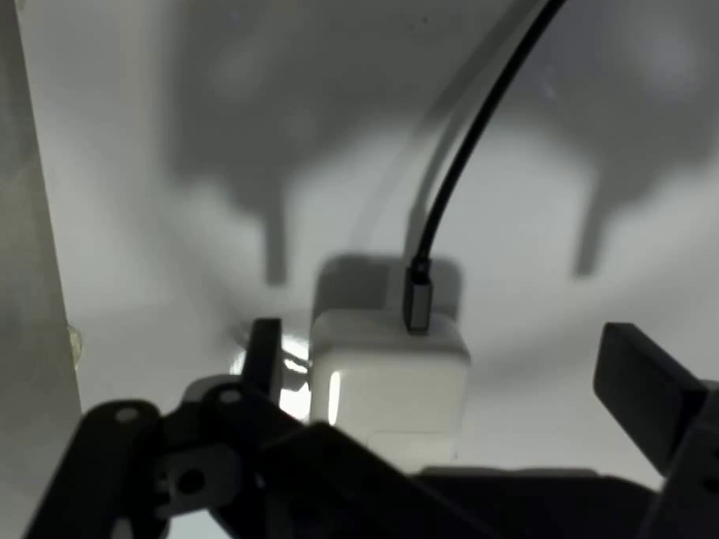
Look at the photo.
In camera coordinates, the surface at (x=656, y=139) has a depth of 7 in.
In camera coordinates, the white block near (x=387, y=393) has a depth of 6 in.
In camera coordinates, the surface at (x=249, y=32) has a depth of 6 in.
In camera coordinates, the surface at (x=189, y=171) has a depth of 7 in.
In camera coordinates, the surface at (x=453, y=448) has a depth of 7 in.
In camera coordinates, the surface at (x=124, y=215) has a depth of 7 in.
